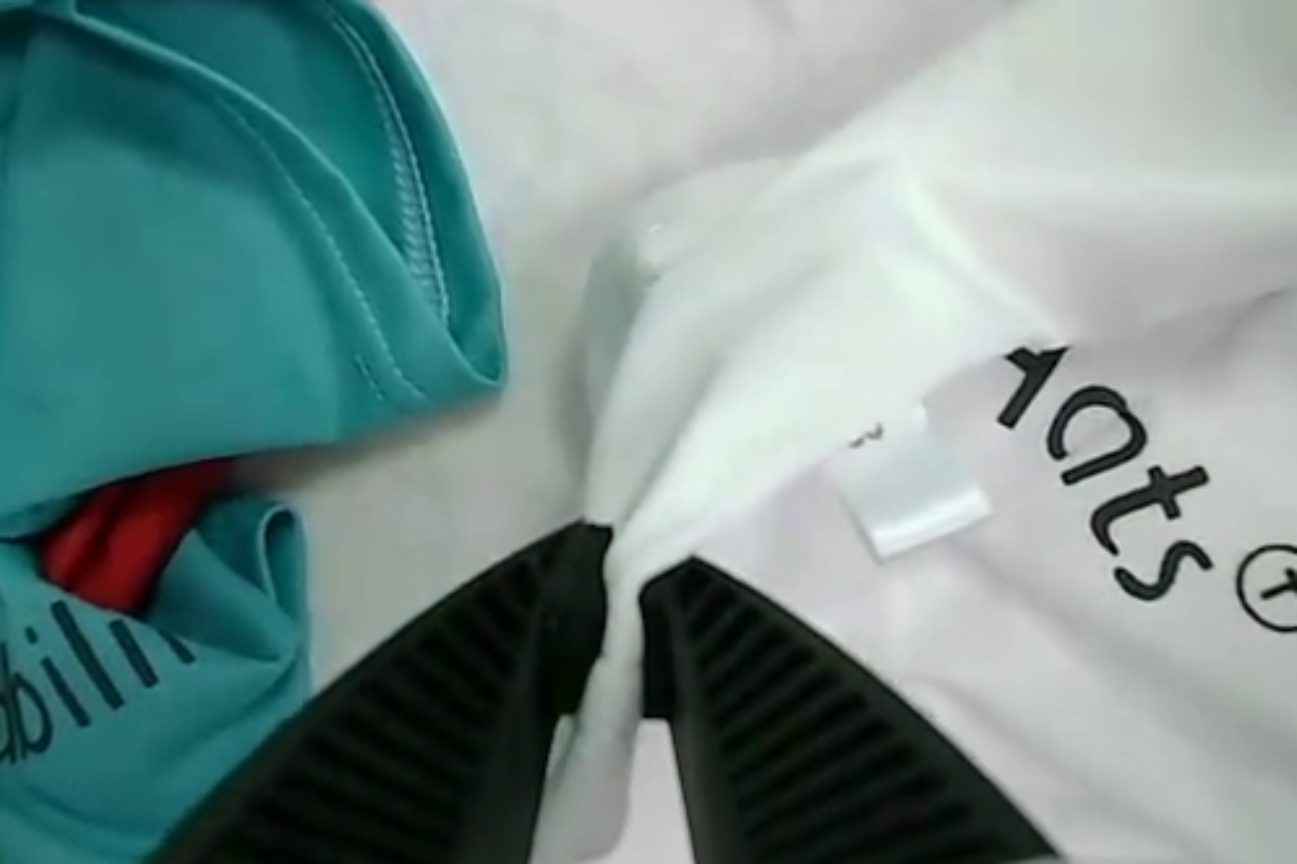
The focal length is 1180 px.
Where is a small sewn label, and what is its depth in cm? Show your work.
Pixel: (901, 481)
Edge pixels: (855, 514), (954, 456)
Span in pixels = sqrt((954 - 855)^2 + (514 - 456)^2) = 115 px
Physical span: about 1.7 cm
Depth = focal length * physical span / span in pixels = 1180 * 1.7 / 115 = 17.4 cm
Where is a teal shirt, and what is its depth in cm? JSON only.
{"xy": [160, 212], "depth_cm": 18.9}
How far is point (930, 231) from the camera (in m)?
0.16
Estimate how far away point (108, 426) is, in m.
0.18
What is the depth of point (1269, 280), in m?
0.17
